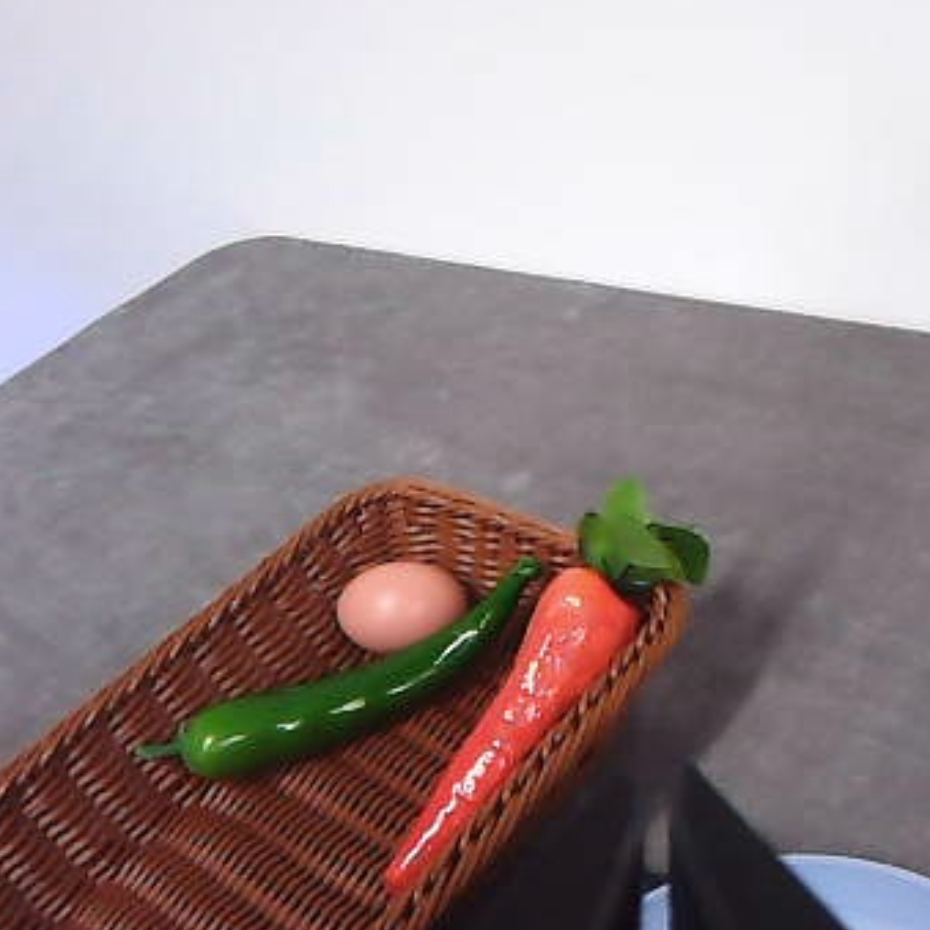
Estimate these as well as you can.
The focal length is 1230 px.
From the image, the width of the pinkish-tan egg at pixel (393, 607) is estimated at 2.0 in.
